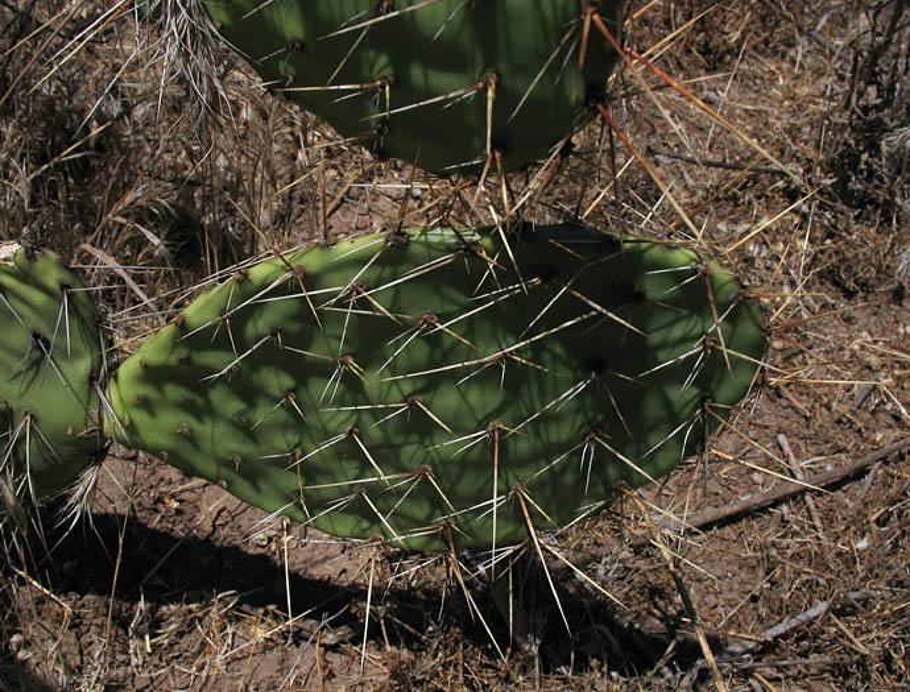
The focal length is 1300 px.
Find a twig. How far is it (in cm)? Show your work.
Location: (797, 622)
Edges: (716, 657), (902, 592)
Size in the image = sqrt((902 - 716)^2 + (657 - 592)^2) = 197 px
Actual size: about 7.5 cm
Depth = focal length * actual size / size in the image = 1300 * 7.5 / 197 = 49.5 cm
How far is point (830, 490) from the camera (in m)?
0.543
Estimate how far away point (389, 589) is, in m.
0.499
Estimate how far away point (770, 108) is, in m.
0.662
